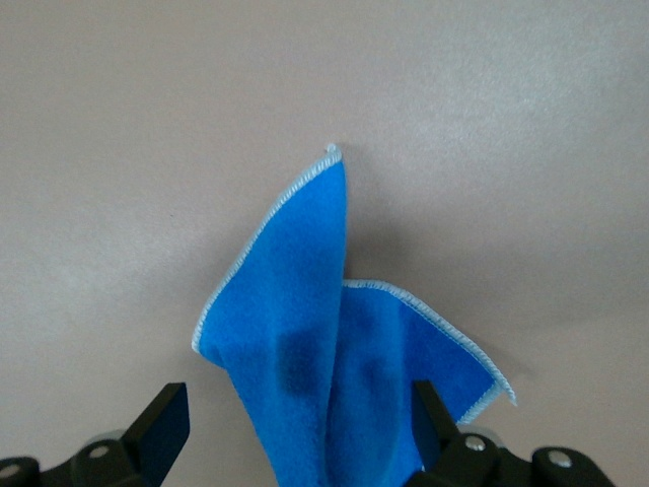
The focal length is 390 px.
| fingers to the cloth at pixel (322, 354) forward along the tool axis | 1.3 cm |
